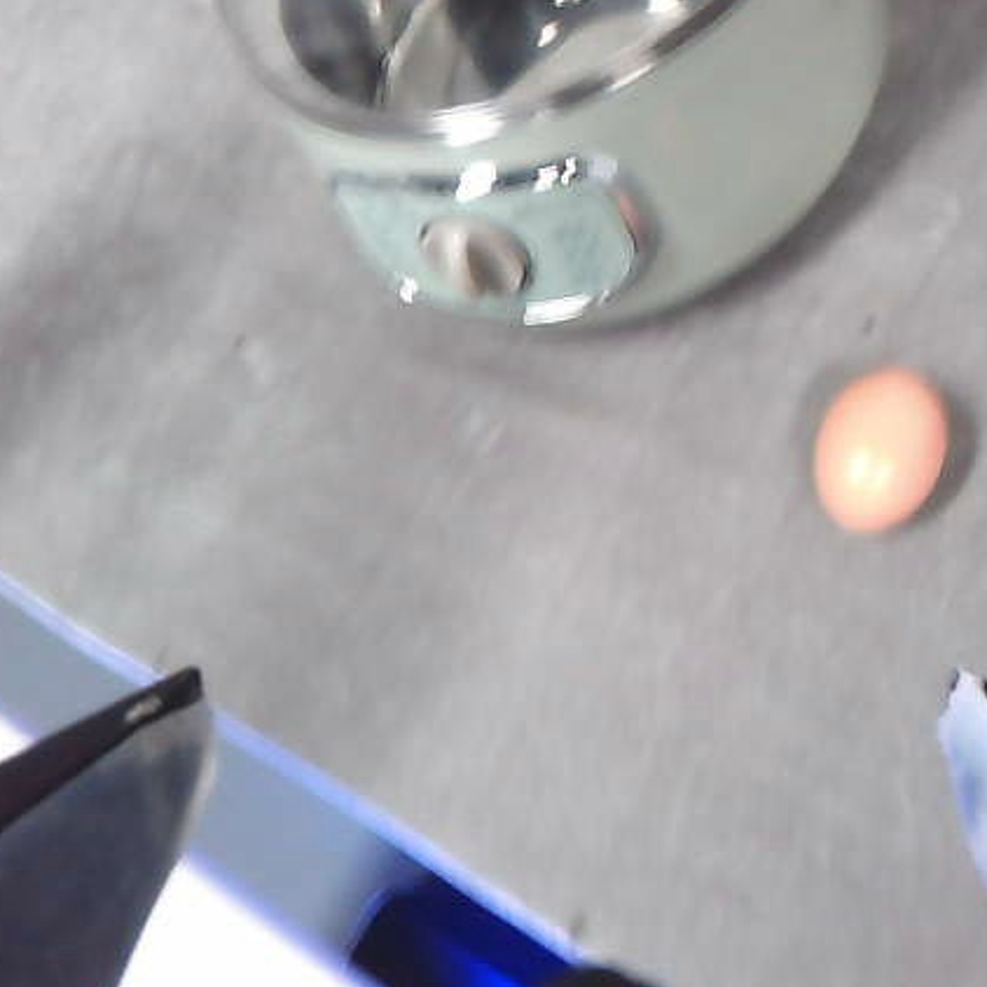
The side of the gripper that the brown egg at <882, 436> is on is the right.
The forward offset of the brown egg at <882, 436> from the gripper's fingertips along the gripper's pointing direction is 9.0 inches.
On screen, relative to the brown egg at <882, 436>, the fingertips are lower.
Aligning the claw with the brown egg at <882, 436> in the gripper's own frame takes 4.1 inches right and 1.6 inches down.
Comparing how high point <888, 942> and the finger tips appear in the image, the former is lower.
